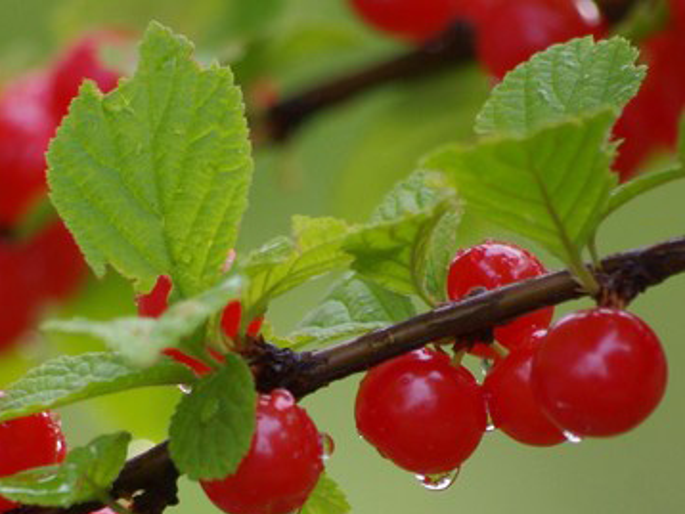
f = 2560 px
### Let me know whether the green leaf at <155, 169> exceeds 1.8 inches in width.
Nope

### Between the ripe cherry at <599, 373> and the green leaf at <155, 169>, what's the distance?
1.8 inches

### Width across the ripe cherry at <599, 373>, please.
0.5 inches

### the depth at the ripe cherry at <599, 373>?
9.0 inches

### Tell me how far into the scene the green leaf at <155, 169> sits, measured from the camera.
9.3 inches

